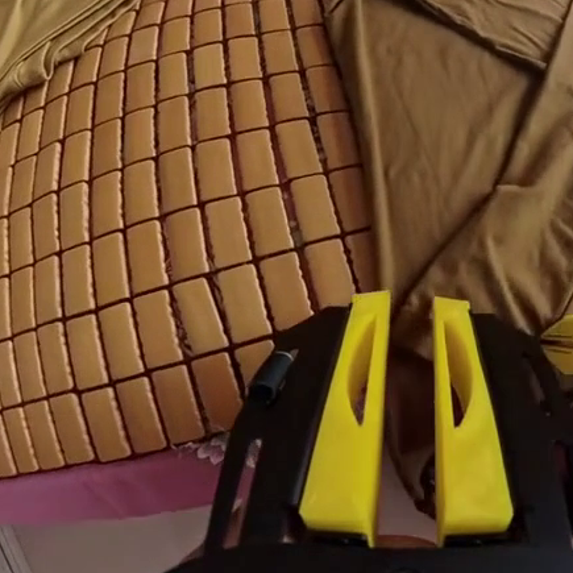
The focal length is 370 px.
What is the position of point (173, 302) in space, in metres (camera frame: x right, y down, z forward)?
(-0.063, 0.008, 0.206)

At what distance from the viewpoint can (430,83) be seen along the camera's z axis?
0.705ft

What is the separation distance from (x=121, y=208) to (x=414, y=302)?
0.18 m

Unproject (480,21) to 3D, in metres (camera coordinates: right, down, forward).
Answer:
(0.134, -0.216, 0.223)

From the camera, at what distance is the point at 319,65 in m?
0.23

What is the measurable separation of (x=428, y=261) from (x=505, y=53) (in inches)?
7.34

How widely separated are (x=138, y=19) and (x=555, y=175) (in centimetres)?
34.0

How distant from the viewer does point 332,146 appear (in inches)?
8.35

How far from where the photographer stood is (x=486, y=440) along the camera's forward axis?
0.06 m

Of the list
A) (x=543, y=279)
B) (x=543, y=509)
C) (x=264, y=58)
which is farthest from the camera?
(x=264, y=58)

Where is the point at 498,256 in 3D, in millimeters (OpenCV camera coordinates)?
(119, -18, 186)

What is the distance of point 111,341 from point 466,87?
274 millimetres

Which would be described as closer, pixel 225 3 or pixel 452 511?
pixel 452 511

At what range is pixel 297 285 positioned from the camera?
0.648 feet

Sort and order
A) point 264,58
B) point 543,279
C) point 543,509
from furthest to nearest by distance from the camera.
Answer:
point 264,58 > point 543,279 > point 543,509

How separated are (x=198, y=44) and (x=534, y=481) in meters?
0.30

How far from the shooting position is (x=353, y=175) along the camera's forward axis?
207mm

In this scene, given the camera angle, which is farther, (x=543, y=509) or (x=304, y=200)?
(x=304, y=200)

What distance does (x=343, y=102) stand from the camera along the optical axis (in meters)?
0.22

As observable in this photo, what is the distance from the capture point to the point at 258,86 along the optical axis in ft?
0.74

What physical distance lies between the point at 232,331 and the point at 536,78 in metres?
0.28

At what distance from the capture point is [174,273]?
0.21 metres

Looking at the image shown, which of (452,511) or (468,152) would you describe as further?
(468,152)
